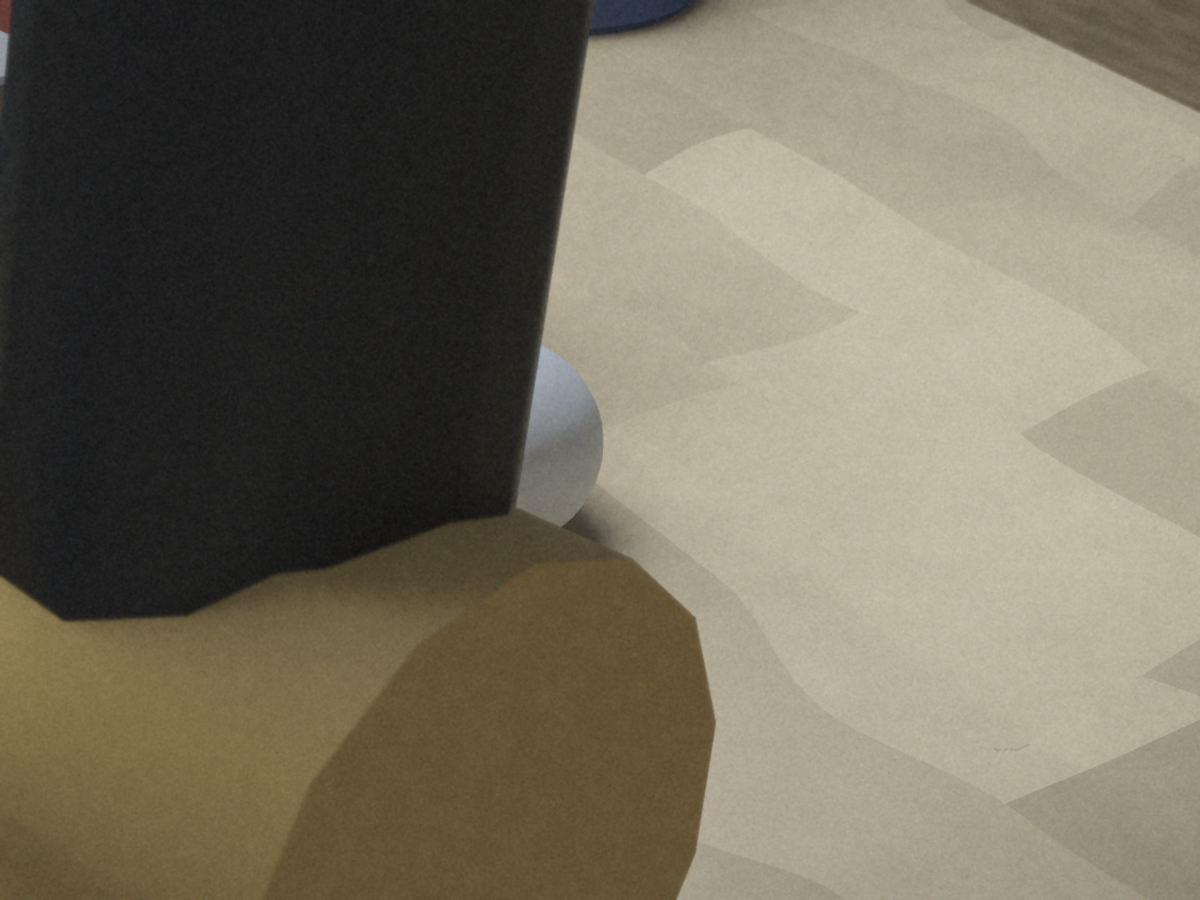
**Please tell me the depth of the surface at [651, 835] as seen from the camera. Answer in centimeters. Reply in plain English.**
From where the picture was taken, the surface at [651, 835] is about 35.3 cm away.

**Give the depth of the surface at [343, 98] relative to the camera. Answer in centimeters. Reply in plain English.**
The scene depth at the surface at [343, 98] is 29.4 cm.

**what depth is the surface at [1134, 630] at
Answer in centimeters. Reply in plain English.**
The surface at [1134, 630] appears at a camera distance of 58.5 cm.

**Is the surface at [867, 838] further away from the camera than the surface at [143, 684]? Yes or no?**
yes

**Tell me which of the surface at [1014, 234] and the surface at [644, 637] is more distant from the lens. Reply in plain English.**
Ranking the surface at [1014, 234] and the surface at [644, 637] by depth, the farther comes out as the surface at [1014, 234].

**If I drew a straight line from the surface at [1134, 630] to the surface at [651, 835], how long would it be (centimeters)? Reply in plain English.**
The estimated distance from the surface at [651, 835] to the surface at [1134, 630] is 25.5 cm.

